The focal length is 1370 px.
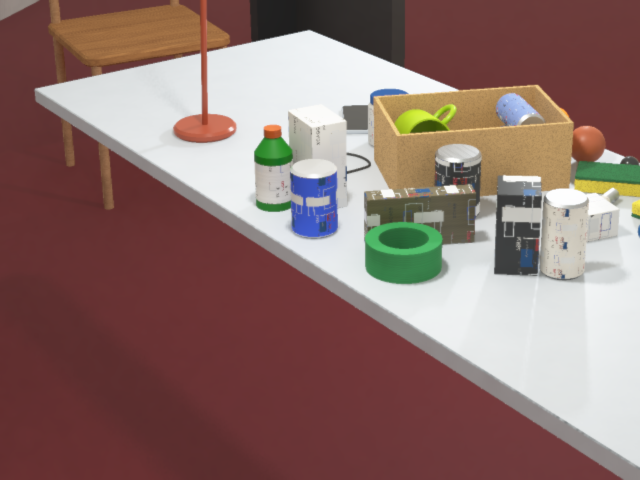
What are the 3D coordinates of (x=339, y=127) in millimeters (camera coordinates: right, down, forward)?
(32, -182, 2220)

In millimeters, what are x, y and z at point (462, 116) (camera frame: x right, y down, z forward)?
(256, -221, 2459)

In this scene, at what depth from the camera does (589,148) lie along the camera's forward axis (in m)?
2.398

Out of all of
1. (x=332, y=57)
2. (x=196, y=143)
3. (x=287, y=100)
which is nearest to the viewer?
(x=196, y=143)

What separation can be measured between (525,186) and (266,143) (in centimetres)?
45.4

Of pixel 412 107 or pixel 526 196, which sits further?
pixel 412 107

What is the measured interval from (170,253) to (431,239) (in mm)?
1758

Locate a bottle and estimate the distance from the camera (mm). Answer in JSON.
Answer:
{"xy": [273, 171], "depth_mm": 2239}

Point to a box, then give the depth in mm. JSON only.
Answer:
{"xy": [425, 209], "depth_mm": 2114}

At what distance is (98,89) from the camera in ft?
9.374

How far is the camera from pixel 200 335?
3295mm

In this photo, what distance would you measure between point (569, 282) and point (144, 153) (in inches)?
34.72

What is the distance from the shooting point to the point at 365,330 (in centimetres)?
330.3

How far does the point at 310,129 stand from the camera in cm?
220.3

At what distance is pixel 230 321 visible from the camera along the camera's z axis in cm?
335.6

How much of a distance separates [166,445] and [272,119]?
73.0 centimetres

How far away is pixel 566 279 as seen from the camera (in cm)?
202.3

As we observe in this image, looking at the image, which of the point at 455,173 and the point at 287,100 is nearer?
the point at 455,173

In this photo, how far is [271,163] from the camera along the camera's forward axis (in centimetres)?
223.4
